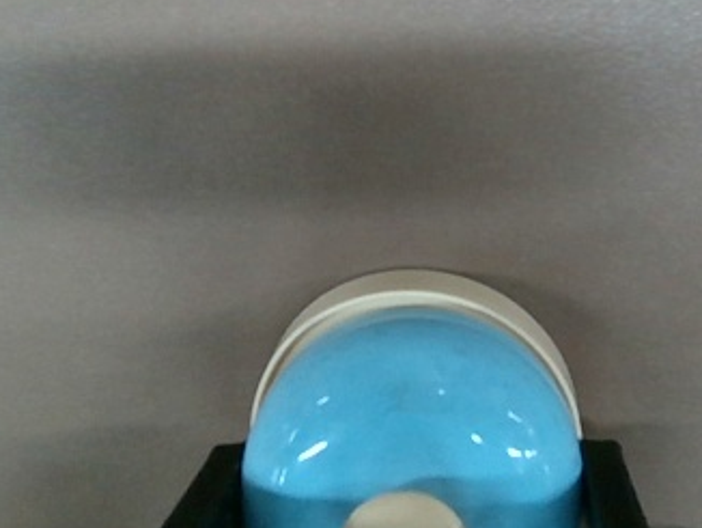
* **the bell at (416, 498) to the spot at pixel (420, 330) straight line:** 0.027 m
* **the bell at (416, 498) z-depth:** 0.126 m
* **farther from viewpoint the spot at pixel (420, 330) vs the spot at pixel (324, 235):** the spot at pixel (324, 235)
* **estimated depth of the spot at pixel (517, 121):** 0.148 m
